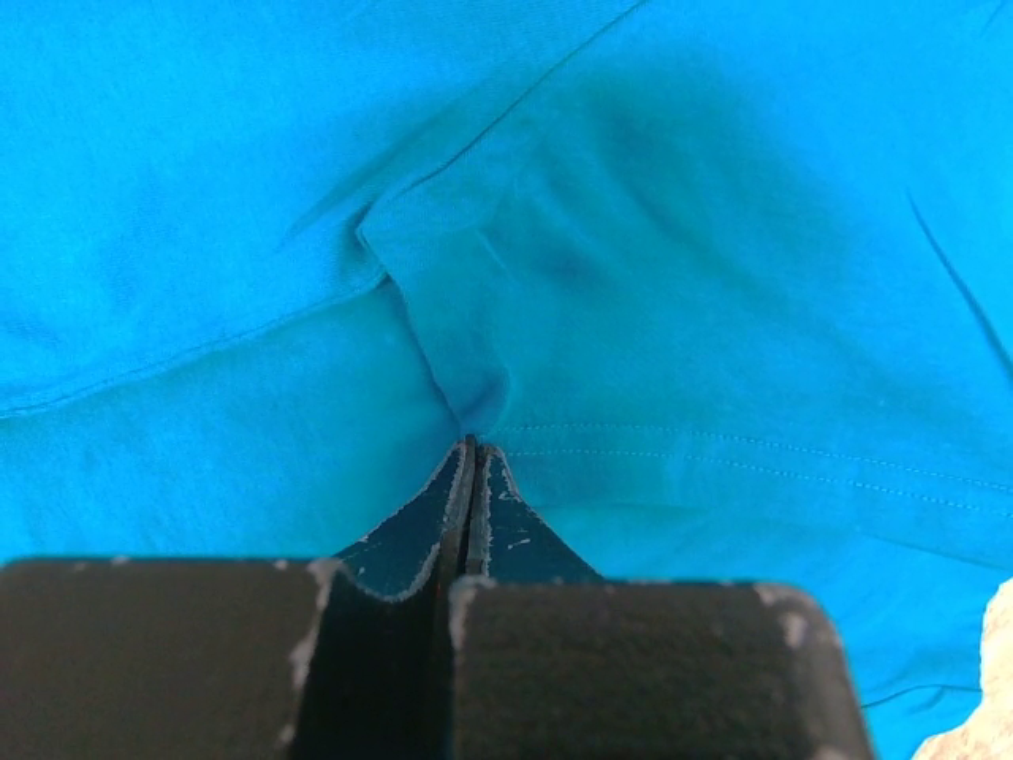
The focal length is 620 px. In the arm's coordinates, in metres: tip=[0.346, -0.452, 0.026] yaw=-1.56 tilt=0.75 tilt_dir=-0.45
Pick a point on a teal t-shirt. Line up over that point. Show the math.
Teal t-shirt: at (681, 252)
Where the gripper would land: (474, 453)
Gap right in the picture ~ 0.054 m
Gap up in the picture ~ 0.048 m
Picture right, in the arm's axes = (cos(yaw), sin(yaw)) = (cos(-1.56), sin(-1.56)) = (0.011, -1.000)
Picture up, in the arm's axes = (-sin(yaw), cos(yaw)) = (1.000, 0.011)
Move = gap right * picture right + gap up * picture up = 0.054 * (0.011, -1.000) + 0.048 * (1.000, 0.011) = (0.049, -0.053) m
Target = tip + move = (0.346, -0.452) + (0.049, -0.053) = (0.395, -0.505) m
Distance to move = sqrt(0.049**2 + (-0.053)**2) = 0.072 m
Lined up before moving (within 0.02 m)? 0.072 >= 0.02, so no
